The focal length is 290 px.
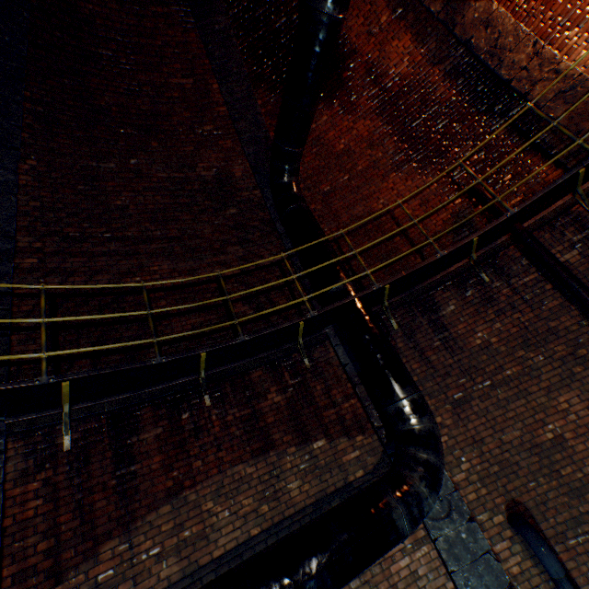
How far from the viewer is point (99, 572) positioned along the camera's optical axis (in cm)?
338

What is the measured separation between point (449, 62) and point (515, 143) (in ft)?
6.94

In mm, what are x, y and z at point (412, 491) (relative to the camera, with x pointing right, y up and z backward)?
(1378, -2300, -3432)

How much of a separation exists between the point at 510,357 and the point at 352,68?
6.63m

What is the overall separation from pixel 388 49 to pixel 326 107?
1631 millimetres

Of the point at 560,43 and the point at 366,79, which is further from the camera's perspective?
the point at 366,79

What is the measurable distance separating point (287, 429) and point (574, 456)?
170 inches

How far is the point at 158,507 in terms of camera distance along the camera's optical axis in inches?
155

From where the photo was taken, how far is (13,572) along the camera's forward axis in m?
3.07

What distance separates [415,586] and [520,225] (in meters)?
5.81

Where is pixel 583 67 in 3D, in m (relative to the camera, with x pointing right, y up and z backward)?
(4.86, 3.82, -4.96)

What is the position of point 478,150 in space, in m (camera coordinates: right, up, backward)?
(3.67, 2.88, -5.88)

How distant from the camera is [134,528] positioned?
372cm

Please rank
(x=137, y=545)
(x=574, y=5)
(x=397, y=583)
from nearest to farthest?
(x=137, y=545), (x=397, y=583), (x=574, y=5)

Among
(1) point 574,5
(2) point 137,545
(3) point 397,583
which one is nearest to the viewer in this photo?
(2) point 137,545

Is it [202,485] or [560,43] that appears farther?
[560,43]

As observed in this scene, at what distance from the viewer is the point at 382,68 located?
630 cm

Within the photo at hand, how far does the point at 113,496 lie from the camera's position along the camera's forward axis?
3.82 metres

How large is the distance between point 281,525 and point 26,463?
133 inches

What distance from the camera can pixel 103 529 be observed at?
3596 millimetres

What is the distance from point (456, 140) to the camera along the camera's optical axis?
6047 millimetres

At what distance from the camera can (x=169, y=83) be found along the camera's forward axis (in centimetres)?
611

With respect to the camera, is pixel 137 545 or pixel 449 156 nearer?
pixel 137 545
